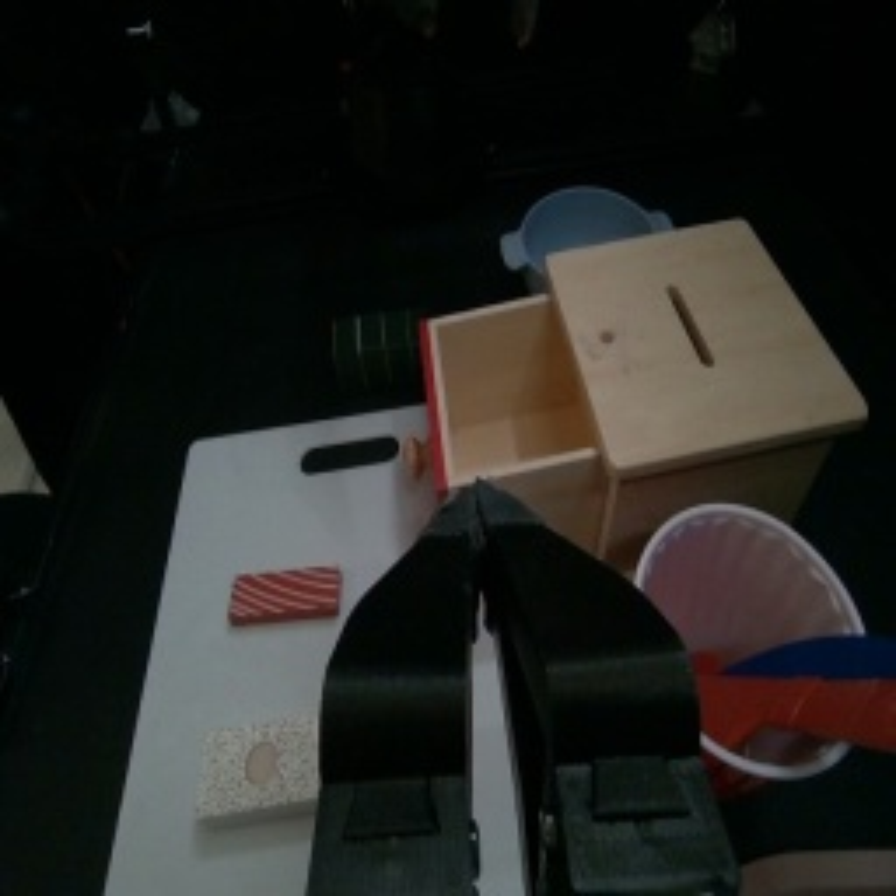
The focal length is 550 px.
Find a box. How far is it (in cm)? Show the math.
Pixel: (656, 379)
Opposite edges: (433, 461), (824, 339)
Span in the image = √((824 - 433)² + (461 - 339)²) = 410 px
True span ≈ 23.9 cm
Depth = focal length · true span / span in the image = 550 · 23.9 / 410 = 32.1 cm
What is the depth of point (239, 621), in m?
0.372
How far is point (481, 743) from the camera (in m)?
0.326
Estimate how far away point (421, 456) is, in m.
0.423
